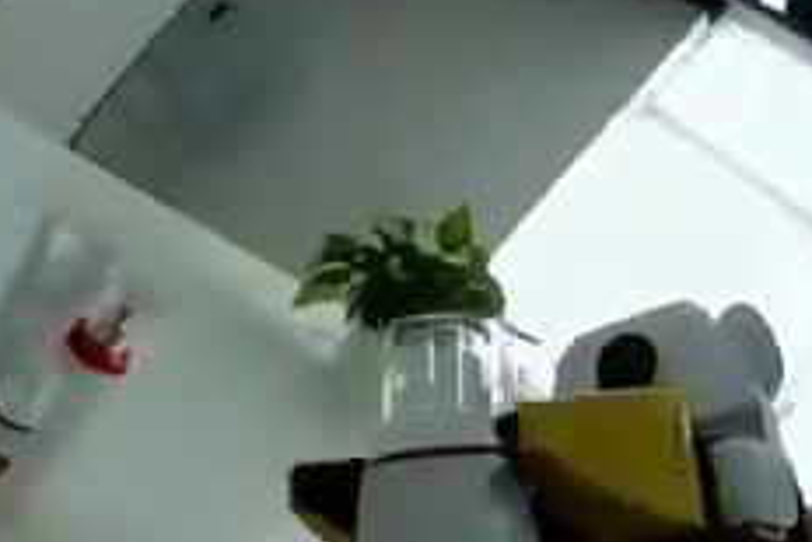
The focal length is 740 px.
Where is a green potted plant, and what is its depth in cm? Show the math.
Pixel: (418, 267)
Opposite edges: (304, 283), (488, 261)
Size in pixels = √((488 − 304)² + (283 − 261)²) = 185 px
True size ≈ 33.2 cm
Distance = focal length × true size ÷ size in pixels = 740 × 33.2 ÷ 185 = 132.8 cm
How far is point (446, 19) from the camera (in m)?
3.159
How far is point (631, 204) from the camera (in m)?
2.720
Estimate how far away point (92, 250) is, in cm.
36.0
